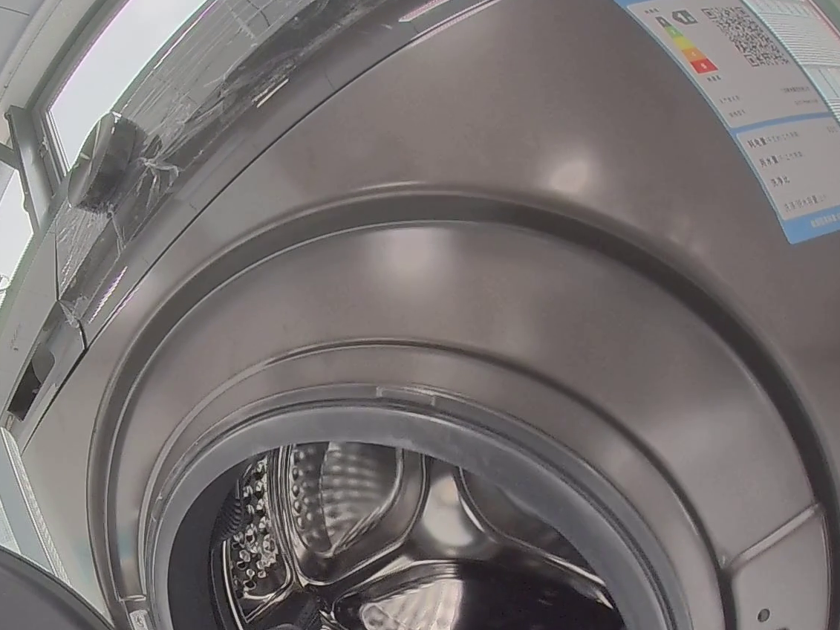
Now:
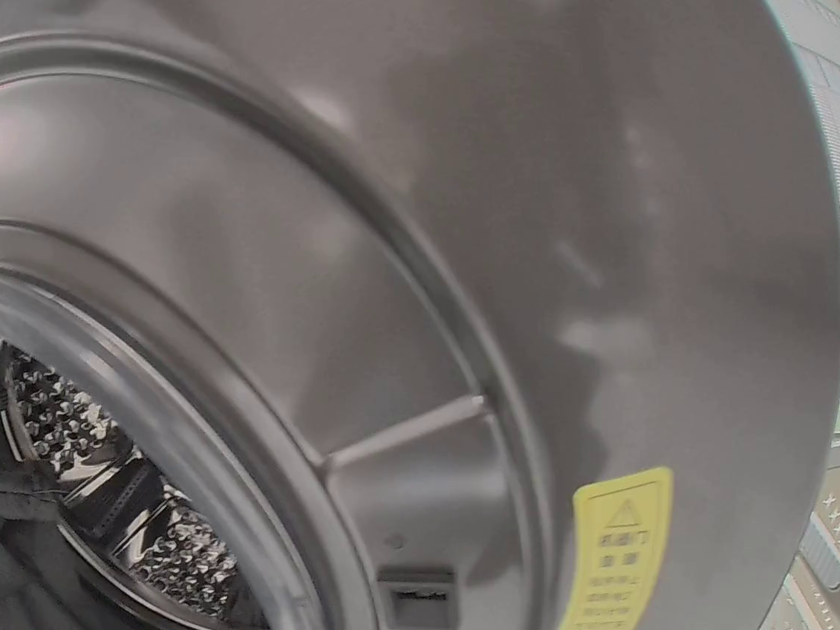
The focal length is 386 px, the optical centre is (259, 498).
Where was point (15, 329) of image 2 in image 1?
[468, 448]
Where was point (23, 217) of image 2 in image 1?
[500, 352]
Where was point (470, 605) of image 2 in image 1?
out of view
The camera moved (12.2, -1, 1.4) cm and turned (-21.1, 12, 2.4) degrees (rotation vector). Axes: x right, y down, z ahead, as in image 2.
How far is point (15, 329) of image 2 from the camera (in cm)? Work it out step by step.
Same point in image 1: (468, 448)
Lens distortion: too large to triangulate
Depth ≈ 10.5 cm
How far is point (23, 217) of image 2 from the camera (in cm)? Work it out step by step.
Same point in image 1: (500, 352)
Lens distortion: too large to triangulate
Depth ≈ 8.4 cm
